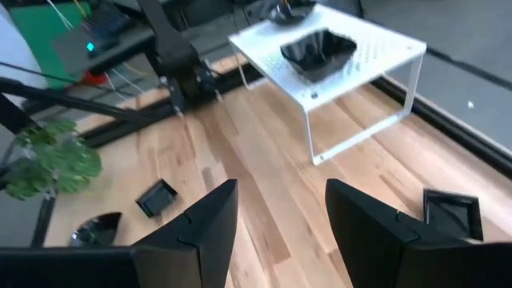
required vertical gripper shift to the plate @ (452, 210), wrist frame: down: 145 mm
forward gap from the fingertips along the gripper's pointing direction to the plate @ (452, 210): 191 mm
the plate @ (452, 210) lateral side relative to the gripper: right
